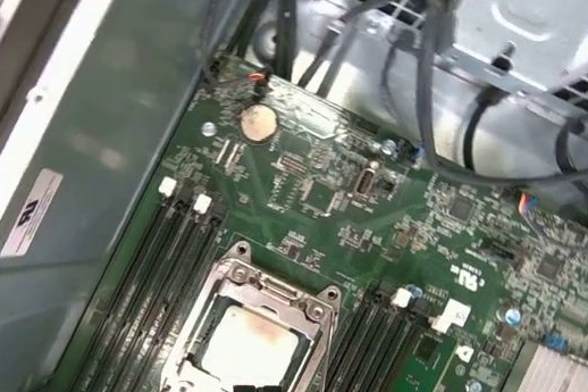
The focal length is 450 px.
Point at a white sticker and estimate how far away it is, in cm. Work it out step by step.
Location: (38, 201)
Endpoints: (11, 255), (53, 171)
Size in the image = sqrt((53 - 11)^2 + (255 - 171)^2) = 94 px
True size ≈ 3.0 cm
Depth = focal length * true size / size in the image = 450 * 3.0 / 94 = 14.4 cm
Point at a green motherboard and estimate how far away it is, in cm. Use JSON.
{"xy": [452, 298], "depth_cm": 24.9}
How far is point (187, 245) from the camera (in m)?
0.247
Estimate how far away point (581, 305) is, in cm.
24.8
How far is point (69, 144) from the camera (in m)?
0.144
